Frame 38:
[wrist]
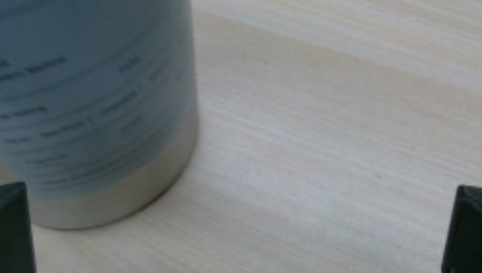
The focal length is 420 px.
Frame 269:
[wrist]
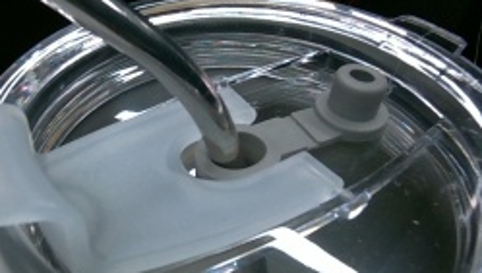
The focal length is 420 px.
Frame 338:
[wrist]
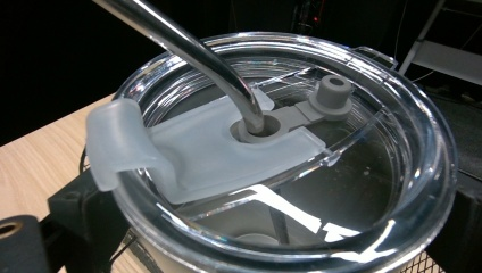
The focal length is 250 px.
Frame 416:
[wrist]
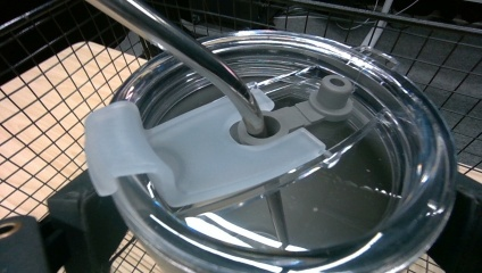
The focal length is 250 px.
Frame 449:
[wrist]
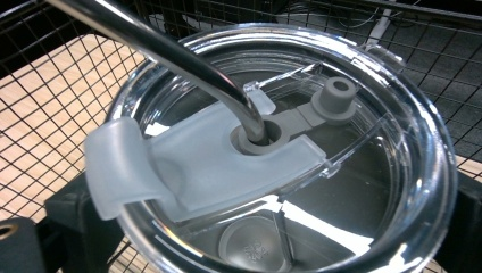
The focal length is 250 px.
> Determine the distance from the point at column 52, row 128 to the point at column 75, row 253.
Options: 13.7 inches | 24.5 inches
13.7 inches
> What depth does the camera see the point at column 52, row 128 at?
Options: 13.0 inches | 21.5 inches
13.0 inches
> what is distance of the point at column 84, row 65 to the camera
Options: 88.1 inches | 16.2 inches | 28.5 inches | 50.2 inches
16.2 inches
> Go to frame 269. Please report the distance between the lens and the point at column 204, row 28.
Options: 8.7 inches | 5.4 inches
5.4 inches
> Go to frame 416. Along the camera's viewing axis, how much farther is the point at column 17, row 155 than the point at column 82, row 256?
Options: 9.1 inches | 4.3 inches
9.1 inches
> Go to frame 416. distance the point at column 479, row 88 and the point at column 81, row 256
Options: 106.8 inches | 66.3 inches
66.3 inches
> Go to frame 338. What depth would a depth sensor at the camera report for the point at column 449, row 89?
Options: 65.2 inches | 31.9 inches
65.2 inches
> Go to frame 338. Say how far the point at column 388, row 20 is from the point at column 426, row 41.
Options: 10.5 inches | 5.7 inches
10.5 inches
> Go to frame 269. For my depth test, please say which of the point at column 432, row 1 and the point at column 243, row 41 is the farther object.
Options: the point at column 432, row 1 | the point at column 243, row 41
the point at column 432, row 1
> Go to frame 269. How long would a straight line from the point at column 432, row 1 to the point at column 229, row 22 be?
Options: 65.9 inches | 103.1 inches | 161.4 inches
65.9 inches
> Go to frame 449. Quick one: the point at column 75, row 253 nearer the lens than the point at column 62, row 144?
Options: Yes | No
Yes
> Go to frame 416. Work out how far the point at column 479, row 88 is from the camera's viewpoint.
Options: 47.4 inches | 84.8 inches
47.4 inches
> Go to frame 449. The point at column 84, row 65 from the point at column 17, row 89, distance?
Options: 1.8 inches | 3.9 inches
3.9 inches
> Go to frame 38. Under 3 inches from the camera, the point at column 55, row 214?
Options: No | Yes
No
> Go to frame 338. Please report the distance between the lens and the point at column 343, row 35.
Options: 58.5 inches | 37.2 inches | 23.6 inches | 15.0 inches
58.5 inches
